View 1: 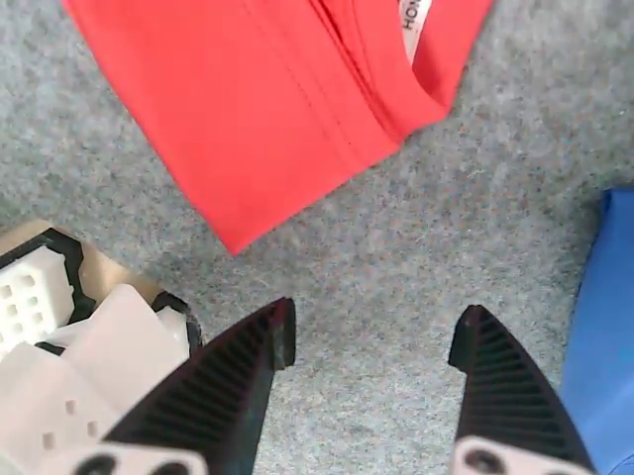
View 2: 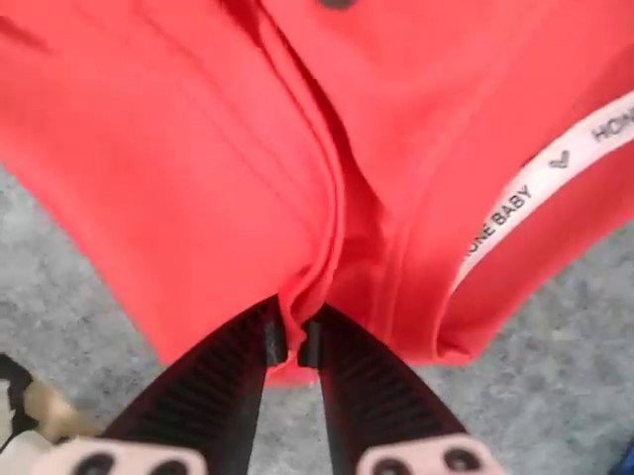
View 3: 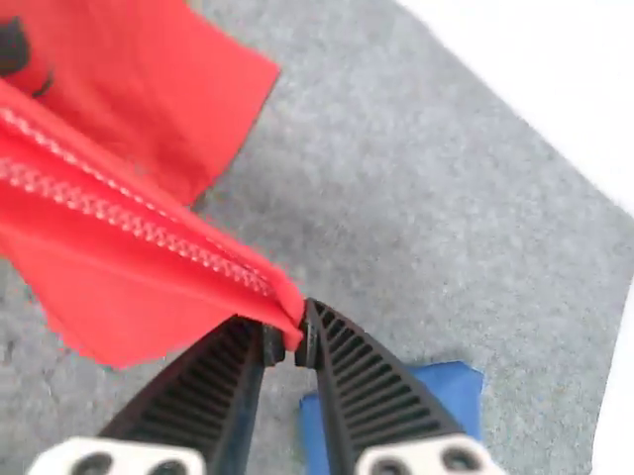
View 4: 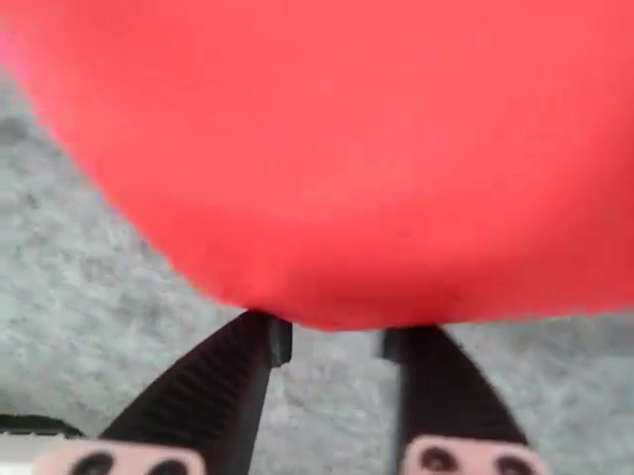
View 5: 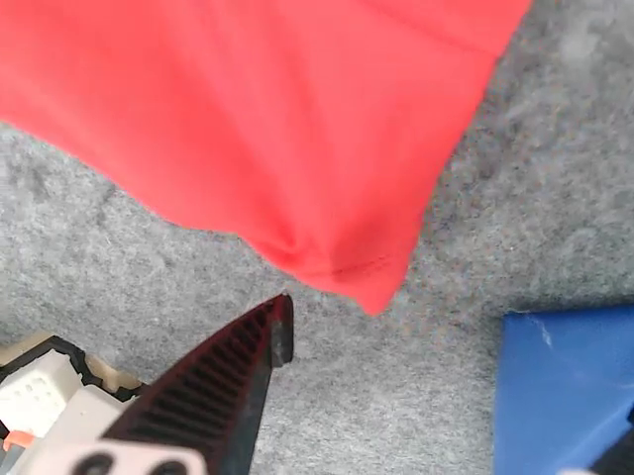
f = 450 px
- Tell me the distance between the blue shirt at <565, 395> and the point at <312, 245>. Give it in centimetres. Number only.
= 11.6
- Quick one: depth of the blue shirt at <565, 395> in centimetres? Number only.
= 17.6
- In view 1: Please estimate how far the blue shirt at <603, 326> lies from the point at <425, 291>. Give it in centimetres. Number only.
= 7.0
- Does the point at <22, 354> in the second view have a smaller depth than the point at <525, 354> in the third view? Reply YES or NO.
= YES
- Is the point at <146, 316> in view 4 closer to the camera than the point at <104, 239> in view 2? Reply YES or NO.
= NO
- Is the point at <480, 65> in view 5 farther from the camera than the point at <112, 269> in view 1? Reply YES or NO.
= NO
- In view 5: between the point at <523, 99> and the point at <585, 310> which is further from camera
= point at <585, 310>
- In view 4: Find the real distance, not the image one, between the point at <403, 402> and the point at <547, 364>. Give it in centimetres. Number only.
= 5.9
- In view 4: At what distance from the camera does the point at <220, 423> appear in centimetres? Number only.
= 8.5
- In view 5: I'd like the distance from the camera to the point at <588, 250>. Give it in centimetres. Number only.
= 16.4
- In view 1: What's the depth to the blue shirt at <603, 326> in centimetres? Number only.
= 17.9
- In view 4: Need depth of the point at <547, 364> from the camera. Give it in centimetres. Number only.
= 12.5
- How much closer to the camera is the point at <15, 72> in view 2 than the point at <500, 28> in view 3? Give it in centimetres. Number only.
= 34.5
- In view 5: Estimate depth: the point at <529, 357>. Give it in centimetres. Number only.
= 17.5
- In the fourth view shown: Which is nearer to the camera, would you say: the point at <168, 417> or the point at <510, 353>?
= point at <168, 417>
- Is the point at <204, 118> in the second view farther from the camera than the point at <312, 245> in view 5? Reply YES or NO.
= NO
